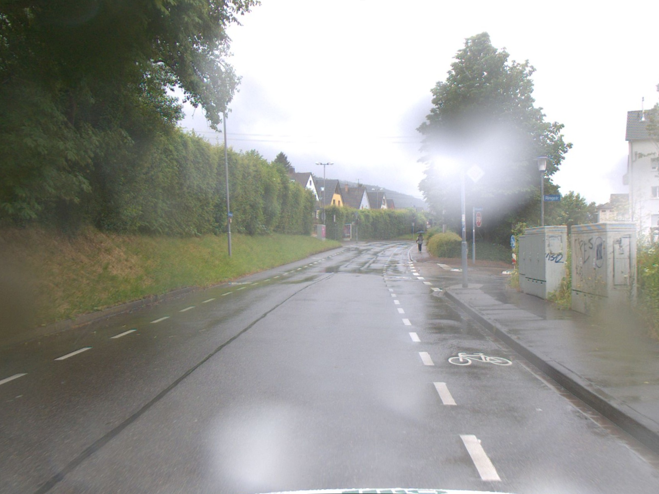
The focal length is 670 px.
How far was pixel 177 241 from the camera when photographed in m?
27.1

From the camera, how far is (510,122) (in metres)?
40.6

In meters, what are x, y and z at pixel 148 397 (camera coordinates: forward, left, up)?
(6.34, 1.70, -1.35)

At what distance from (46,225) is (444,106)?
32.3 meters

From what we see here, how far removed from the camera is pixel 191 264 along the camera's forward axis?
965 inches

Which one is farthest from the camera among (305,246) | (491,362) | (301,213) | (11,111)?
(301,213)

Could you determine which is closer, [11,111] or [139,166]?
[11,111]

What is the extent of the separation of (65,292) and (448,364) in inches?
372

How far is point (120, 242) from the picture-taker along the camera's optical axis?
2122 cm

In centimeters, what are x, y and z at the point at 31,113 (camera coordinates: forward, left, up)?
(1190, 522, 224)

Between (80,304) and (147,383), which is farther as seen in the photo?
(80,304)

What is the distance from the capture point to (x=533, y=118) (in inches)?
1829

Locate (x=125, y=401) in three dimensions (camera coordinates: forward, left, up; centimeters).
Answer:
(626, 189, -136)

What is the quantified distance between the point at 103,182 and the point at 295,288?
6032mm

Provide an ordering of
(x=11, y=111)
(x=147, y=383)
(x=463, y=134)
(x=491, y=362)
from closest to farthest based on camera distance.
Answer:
(x=147, y=383), (x=491, y=362), (x=11, y=111), (x=463, y=134)

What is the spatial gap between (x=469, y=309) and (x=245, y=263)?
56.4ft

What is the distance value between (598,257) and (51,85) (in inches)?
440

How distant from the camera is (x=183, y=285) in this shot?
795 inches

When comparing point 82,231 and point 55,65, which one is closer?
point 55,65

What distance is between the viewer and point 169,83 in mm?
21072

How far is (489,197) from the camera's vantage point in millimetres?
47161

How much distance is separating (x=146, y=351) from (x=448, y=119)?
37.9 metres

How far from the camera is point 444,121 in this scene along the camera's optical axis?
44.7m
